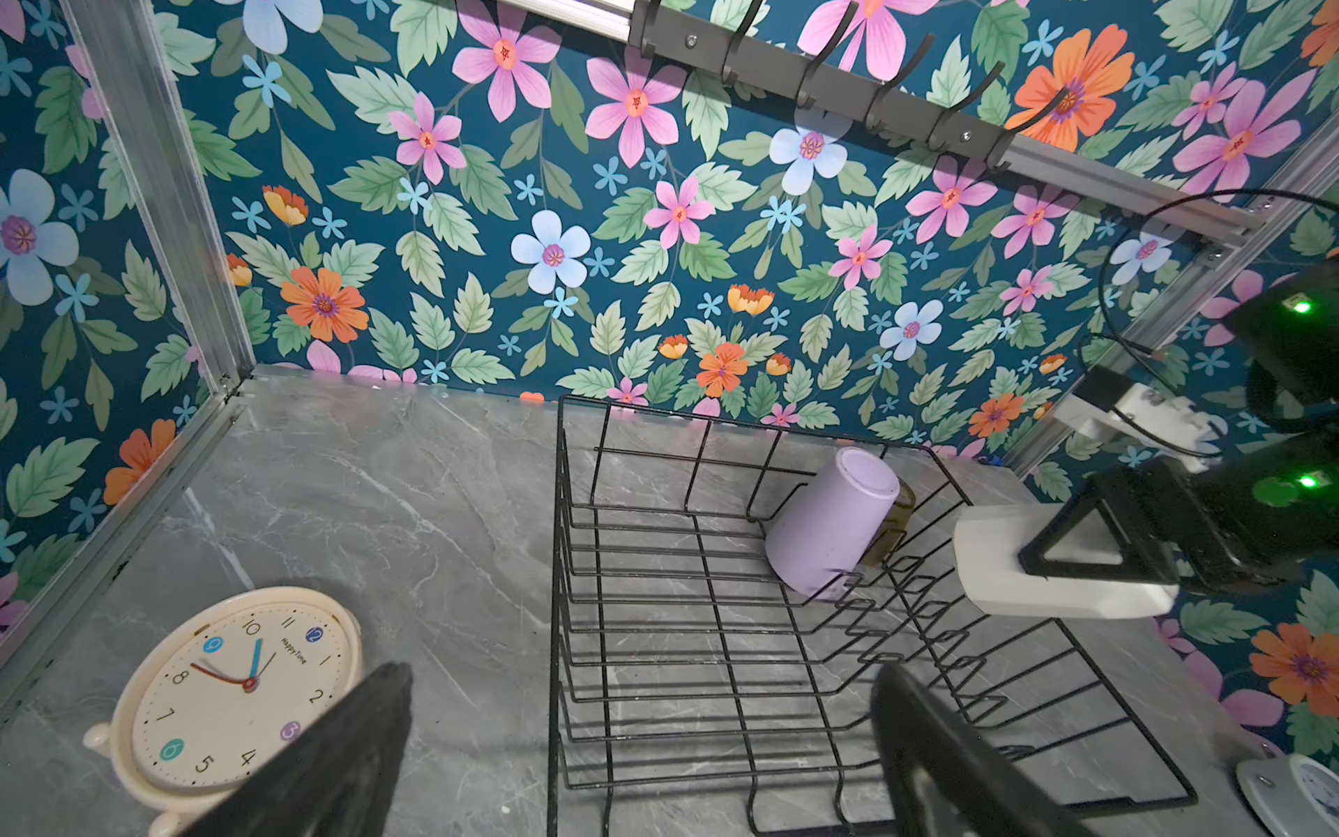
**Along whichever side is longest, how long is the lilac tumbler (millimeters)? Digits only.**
150

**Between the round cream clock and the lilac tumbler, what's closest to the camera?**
round cream clock

